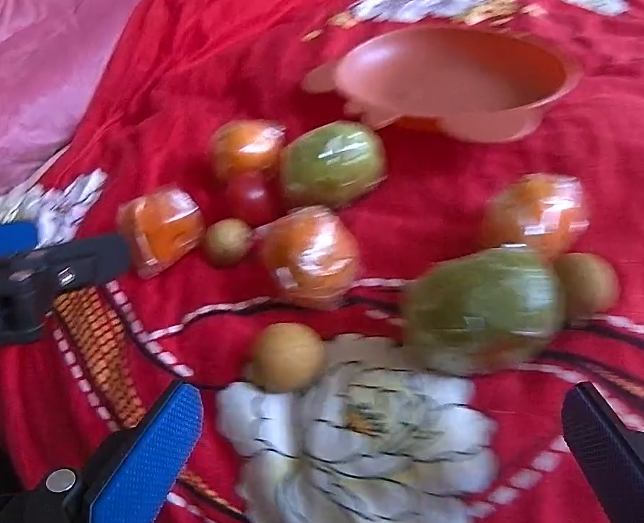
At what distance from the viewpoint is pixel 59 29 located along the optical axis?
1.232ft

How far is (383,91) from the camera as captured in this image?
0.910 ft

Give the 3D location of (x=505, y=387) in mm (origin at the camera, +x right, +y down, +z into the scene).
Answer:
(61, 43, 138)

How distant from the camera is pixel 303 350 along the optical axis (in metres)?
0.159

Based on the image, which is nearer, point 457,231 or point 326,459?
point 326,459

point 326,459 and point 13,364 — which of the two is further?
point 13,364

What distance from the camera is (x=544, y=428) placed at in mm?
123

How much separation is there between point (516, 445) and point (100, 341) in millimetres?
186

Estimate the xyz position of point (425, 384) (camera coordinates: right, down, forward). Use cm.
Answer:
(3.5, 4.3, 14.7)

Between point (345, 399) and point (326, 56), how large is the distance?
0.888ft

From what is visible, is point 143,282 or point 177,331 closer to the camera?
point 177,331

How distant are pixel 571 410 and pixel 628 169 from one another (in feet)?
0.473

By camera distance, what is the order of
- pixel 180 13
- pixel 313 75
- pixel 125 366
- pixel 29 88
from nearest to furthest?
pixel 125 366 < pixel 313 75 < pixel 29 88 < pixel 180 13

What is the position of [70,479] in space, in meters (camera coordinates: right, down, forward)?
(-0.050, 0.041, 0.069)

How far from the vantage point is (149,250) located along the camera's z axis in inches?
8.06

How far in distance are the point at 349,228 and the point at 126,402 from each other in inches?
5.12

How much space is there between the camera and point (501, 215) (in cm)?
15.6

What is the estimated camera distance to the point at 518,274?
5.22 inches

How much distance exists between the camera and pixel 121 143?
313mm

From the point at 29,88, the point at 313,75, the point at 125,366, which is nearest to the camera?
the point at 125,366

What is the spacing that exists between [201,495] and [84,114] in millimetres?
389

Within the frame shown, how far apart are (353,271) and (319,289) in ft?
0.059

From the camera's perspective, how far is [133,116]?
1.253 feet
